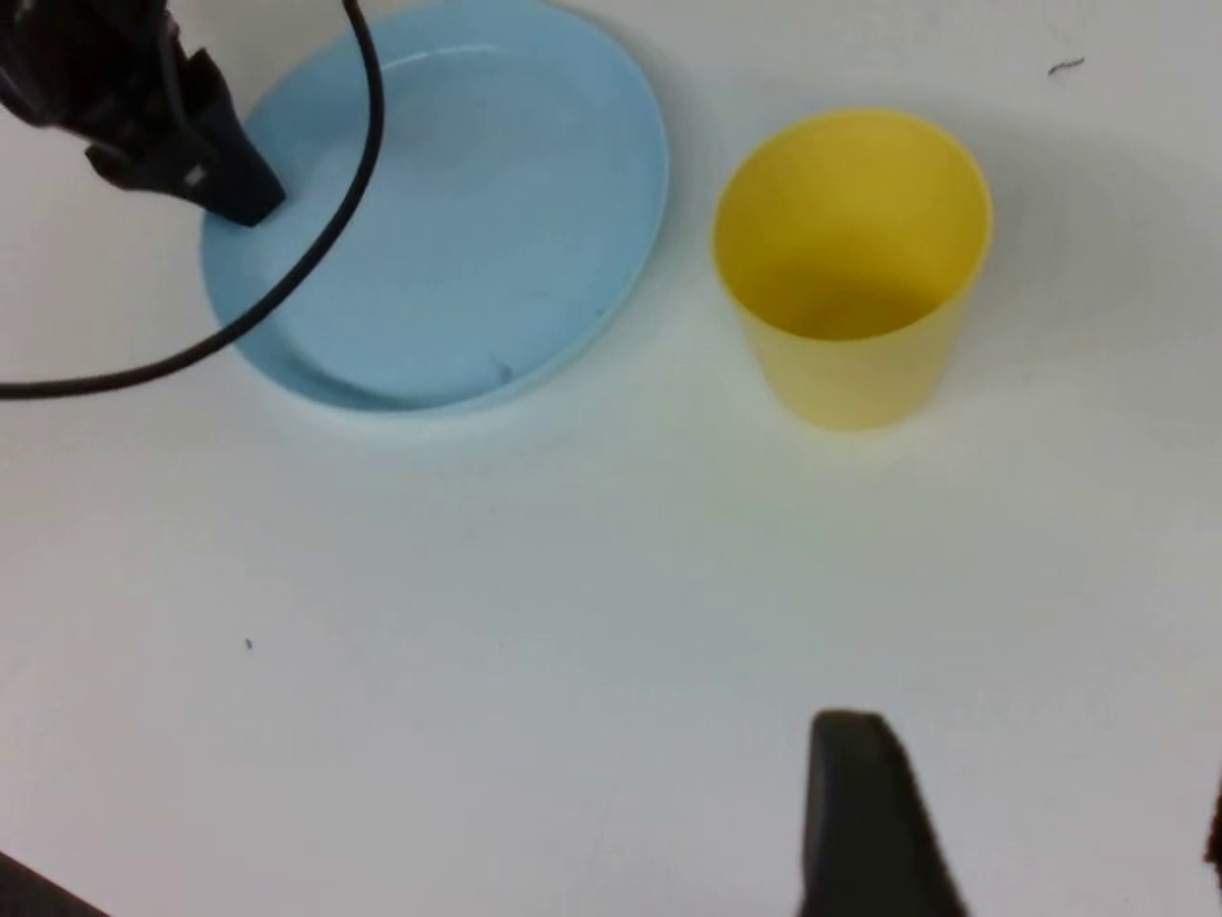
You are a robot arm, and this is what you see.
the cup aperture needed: 0.075 metres.
